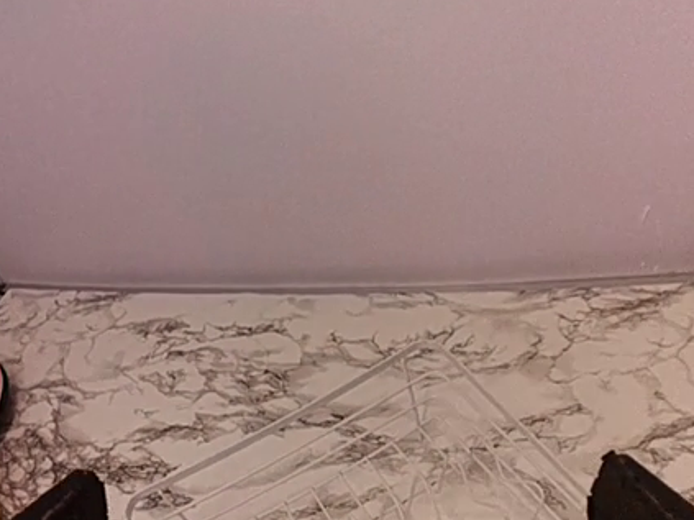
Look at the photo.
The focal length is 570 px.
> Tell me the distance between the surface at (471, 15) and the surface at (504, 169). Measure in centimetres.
18.0 cm
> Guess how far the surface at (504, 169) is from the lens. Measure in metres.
0.610 m
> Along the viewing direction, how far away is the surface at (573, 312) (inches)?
24.8 in
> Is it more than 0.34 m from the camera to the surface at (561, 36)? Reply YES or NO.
YES
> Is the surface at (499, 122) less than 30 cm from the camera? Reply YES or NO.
NO
